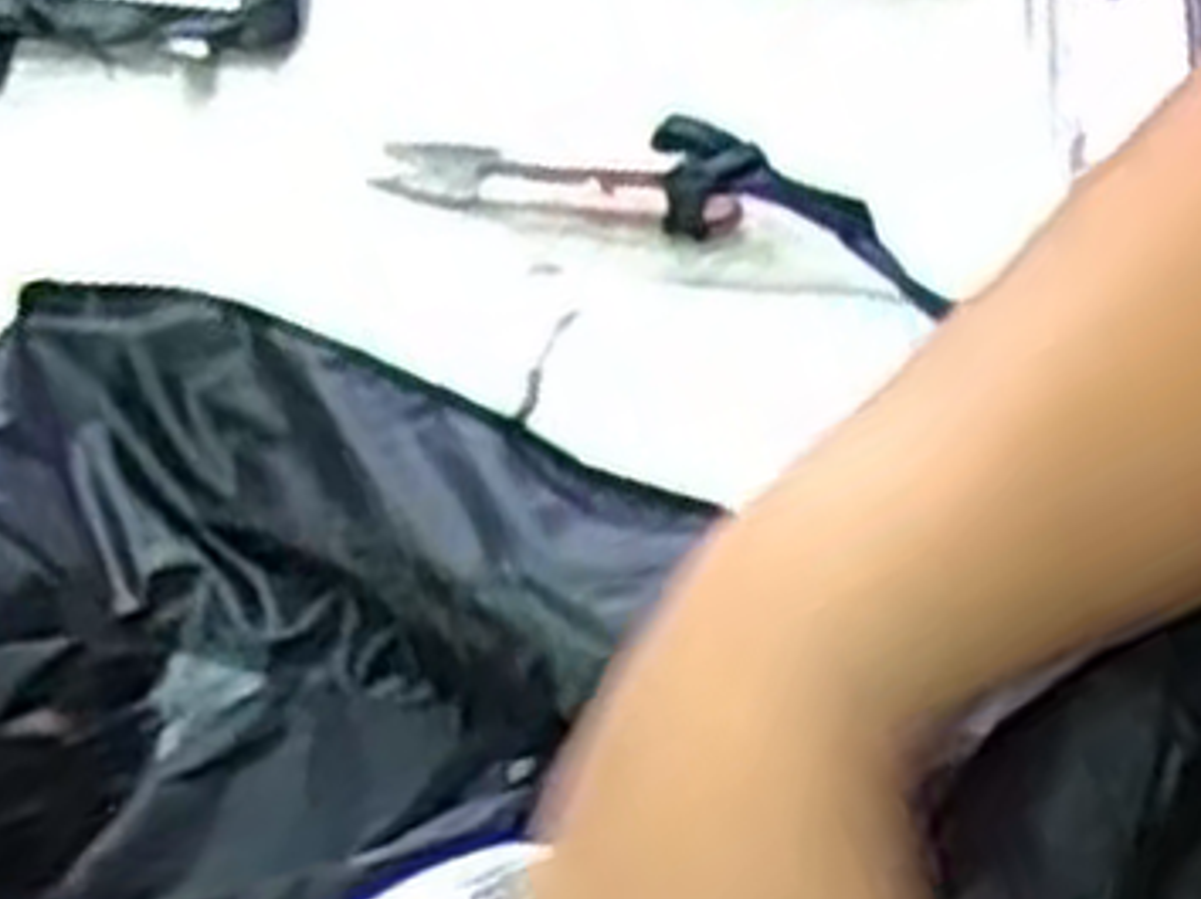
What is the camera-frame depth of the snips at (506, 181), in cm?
69.9
